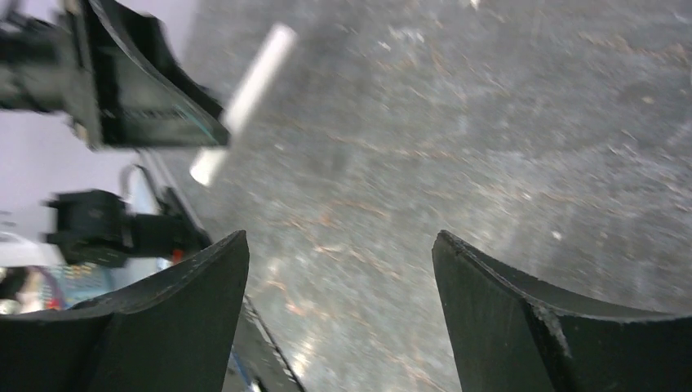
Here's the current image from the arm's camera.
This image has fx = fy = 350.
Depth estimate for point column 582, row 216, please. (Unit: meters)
0.178 meters
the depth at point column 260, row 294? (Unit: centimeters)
36.7 centimeters
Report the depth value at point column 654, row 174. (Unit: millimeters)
160 millimeters
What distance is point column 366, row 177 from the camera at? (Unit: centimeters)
28.2 centimeters
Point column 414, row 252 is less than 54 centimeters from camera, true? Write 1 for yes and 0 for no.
1
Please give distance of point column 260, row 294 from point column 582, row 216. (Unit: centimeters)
29.6 centimeters
